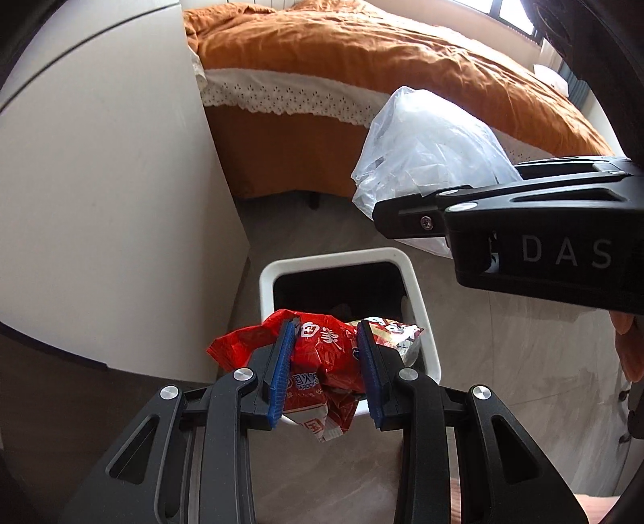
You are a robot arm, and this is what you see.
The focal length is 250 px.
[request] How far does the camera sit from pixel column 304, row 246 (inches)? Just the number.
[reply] 27.1
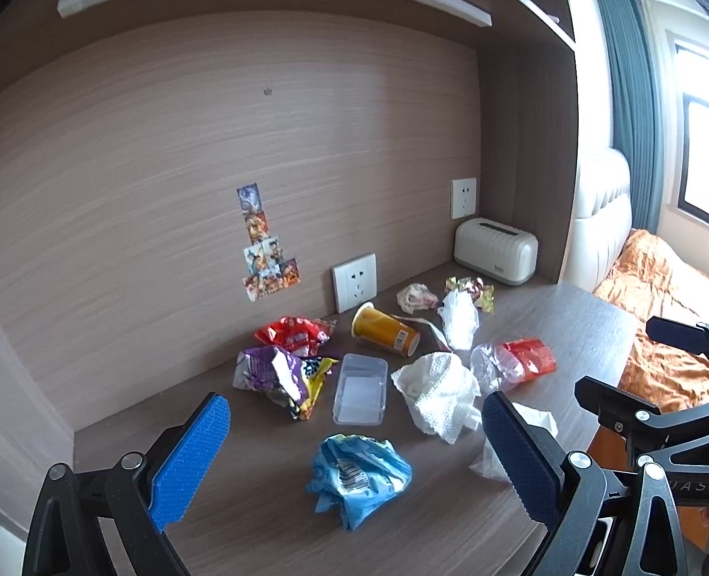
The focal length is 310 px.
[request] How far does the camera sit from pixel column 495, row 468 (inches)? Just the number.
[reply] 9.2
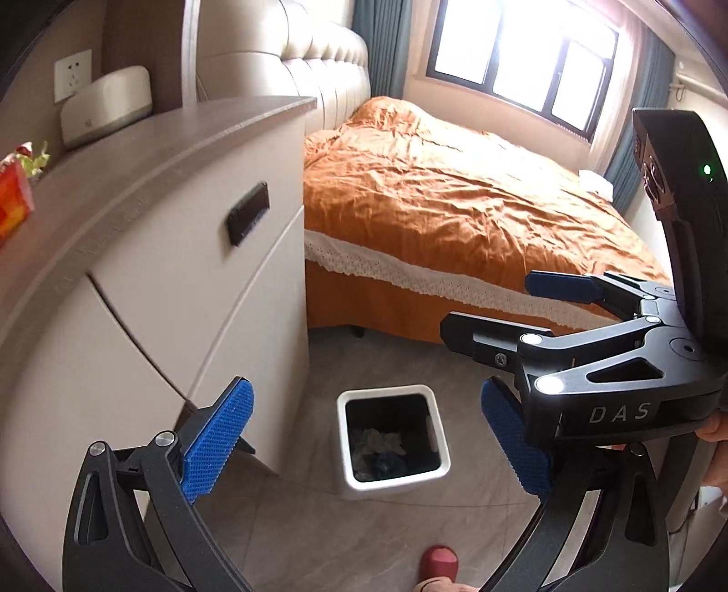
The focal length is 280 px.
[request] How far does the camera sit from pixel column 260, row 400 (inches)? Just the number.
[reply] 15.4
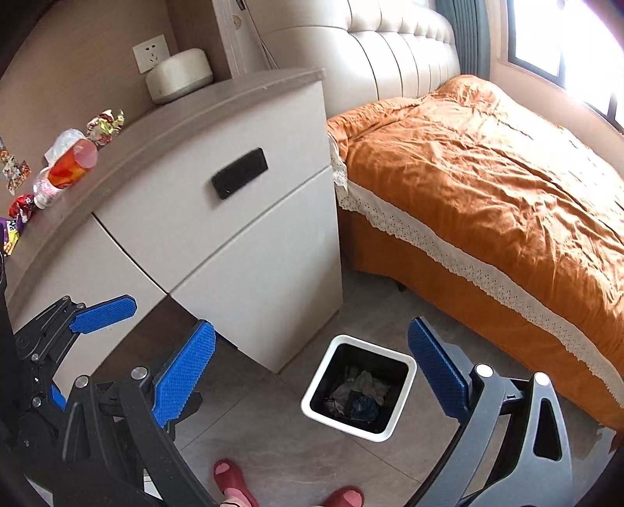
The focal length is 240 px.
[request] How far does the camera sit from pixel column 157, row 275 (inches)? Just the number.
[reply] 9.6
